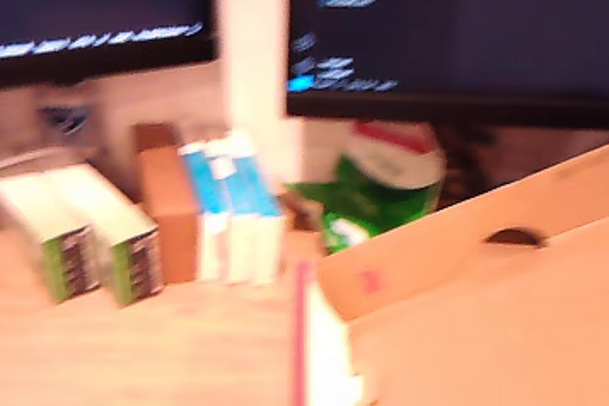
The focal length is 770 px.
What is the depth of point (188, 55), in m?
0.511
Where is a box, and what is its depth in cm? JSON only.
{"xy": [169, 202], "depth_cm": 49.8}
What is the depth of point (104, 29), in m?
0.478
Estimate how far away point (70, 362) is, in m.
0.449
